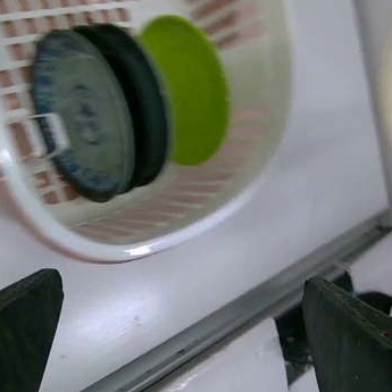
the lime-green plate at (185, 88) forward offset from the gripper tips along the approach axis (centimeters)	32.0
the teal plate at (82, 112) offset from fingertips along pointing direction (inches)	9.6
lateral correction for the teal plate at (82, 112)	left
